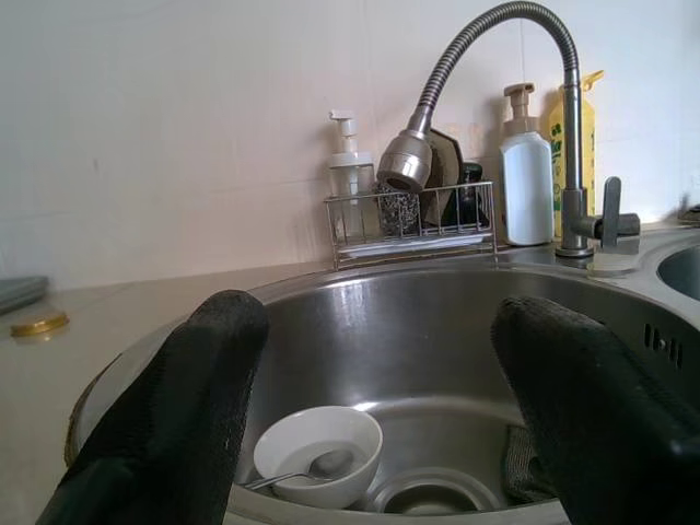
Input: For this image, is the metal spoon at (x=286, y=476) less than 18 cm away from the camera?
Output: Nope.
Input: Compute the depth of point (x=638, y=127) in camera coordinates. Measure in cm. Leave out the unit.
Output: 55.4
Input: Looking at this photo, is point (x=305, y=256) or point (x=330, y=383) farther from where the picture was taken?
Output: point (x=305, y=256)
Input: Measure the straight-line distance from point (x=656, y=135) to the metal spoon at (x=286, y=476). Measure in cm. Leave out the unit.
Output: 58.8
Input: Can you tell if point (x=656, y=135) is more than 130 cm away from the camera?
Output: Nope.
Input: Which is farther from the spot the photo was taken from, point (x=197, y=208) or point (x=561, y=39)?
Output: point (x=197, y=208)
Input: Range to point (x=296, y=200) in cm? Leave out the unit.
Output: 59.6
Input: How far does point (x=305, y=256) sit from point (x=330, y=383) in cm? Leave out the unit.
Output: 19.1
